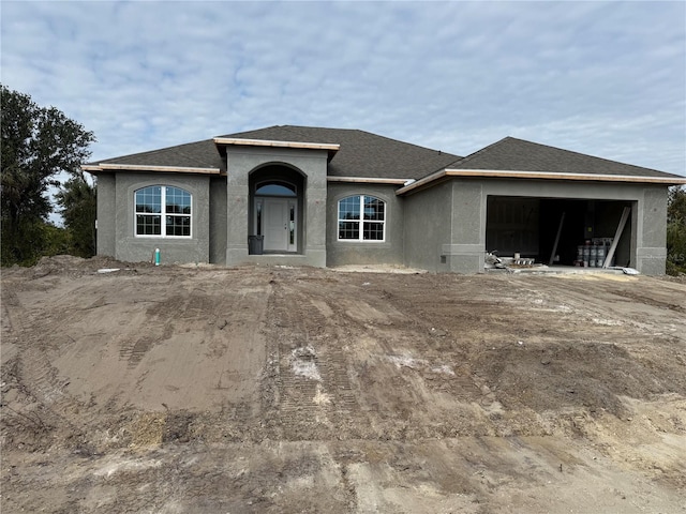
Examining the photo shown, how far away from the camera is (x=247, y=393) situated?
5.31 m

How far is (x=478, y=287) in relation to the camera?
11.1m

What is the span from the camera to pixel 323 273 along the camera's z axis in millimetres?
13203

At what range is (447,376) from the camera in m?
5.93

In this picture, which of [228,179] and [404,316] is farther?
[228,179]

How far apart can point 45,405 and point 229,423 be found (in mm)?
2175

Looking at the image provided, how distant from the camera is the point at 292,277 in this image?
1180 cm

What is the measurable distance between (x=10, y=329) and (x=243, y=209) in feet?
28.6

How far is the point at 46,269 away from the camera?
12.9 m

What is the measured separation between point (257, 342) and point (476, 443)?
3.42 metres

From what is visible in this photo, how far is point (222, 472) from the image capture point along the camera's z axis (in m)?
3.86

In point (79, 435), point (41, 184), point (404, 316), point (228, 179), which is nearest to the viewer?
point (79, 435)

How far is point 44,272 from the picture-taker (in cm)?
1233

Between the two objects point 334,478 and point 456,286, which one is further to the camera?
point 456,286

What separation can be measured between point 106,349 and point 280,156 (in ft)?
34.5

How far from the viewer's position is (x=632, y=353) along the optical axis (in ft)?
22.1

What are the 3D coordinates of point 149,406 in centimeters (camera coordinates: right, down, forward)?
(-214, 166, 500)

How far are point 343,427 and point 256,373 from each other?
5.12 feet

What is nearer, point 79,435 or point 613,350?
point 79,435

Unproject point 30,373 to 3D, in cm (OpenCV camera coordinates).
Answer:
(-399, 148, 576)

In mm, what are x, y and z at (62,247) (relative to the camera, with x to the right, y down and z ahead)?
(-15477, -503, 24938)

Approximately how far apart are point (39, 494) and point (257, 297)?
5.71m

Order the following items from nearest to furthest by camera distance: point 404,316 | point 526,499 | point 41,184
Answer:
point 526,499 < point 404,316 < point 41,184
